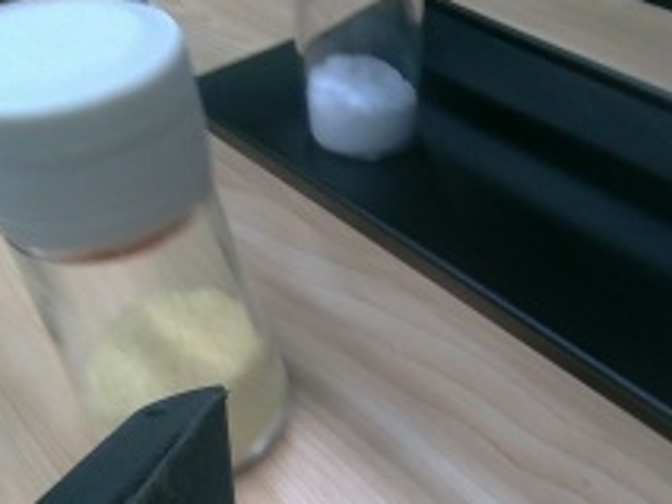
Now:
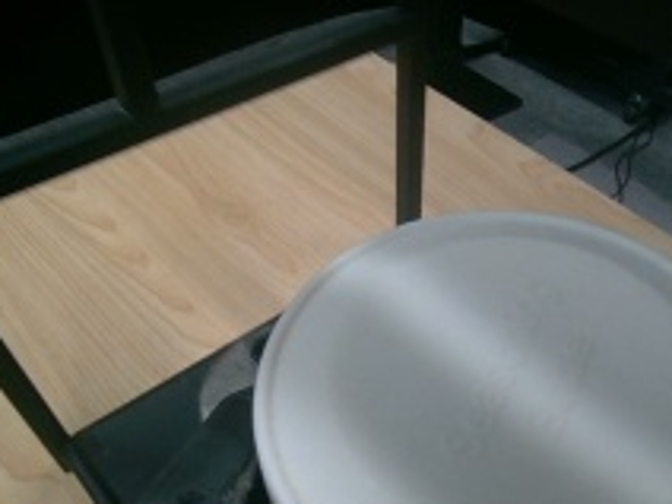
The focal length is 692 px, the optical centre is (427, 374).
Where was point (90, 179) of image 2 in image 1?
out of view
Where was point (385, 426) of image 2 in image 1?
out of view
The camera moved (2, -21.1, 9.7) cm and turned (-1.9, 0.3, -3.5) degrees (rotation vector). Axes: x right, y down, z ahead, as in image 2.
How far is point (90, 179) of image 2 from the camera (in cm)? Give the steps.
Match in image 1: out of view, so can't triangulate
Depth ~ 39.3 cm
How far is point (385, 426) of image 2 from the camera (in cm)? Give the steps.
Match in image 1: out of view, so can't triangulate
Depth ~ 6.4 cm
